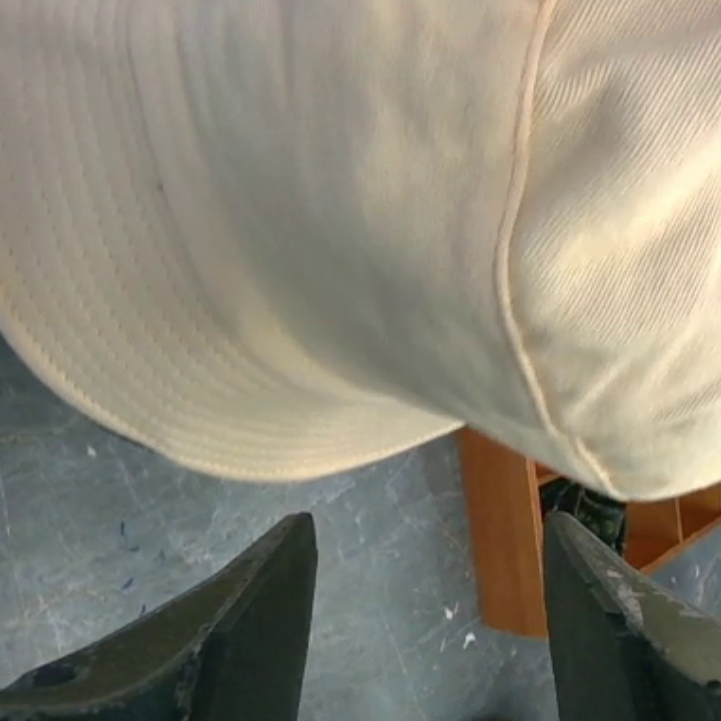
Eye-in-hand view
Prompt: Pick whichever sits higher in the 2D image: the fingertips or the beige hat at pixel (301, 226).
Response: the beige hat at pixel (301, 226)

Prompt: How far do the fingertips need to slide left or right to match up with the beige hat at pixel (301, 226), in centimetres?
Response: 2.2 cm to the left

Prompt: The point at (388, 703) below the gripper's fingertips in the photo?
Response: yes

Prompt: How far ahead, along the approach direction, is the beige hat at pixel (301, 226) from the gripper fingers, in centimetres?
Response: 3.3 cm

